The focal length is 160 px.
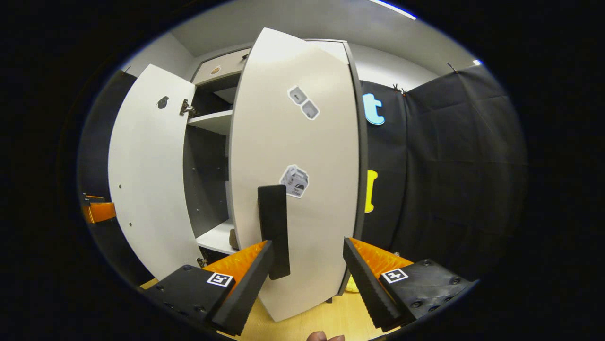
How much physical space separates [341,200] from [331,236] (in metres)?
0.101

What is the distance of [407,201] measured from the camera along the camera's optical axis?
938 mm

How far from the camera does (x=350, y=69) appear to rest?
30.2 cm

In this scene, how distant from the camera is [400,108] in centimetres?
96.0

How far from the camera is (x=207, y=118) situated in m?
0.355

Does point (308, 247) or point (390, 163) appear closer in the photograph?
point (308, 247)

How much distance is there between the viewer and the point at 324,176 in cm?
30.5

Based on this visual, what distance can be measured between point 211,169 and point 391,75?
65.45 inches

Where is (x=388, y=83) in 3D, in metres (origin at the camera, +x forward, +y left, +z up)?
(0.965, -0.760, 0.925)

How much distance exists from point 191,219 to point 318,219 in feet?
1.394

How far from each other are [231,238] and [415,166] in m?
1.184

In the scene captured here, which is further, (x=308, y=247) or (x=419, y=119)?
(x=419, y=119)

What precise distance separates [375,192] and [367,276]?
1024 mm

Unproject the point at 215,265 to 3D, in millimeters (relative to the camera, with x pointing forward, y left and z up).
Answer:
(80, 66, -78)

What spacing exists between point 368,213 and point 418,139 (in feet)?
2.373

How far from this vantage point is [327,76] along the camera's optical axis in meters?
0.294

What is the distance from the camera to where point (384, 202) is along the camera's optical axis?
38.57 inches

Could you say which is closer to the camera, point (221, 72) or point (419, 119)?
point (221, 72)

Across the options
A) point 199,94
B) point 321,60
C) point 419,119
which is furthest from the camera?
point 419,119

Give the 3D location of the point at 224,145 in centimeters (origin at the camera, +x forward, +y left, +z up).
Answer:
(62.9, 37.1, 15.4)

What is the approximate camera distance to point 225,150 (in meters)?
0.647

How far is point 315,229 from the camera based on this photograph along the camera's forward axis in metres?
0.311

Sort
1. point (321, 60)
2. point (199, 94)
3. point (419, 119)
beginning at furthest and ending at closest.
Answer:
point (419, 119) > point (199, 94) > point (321, 60)
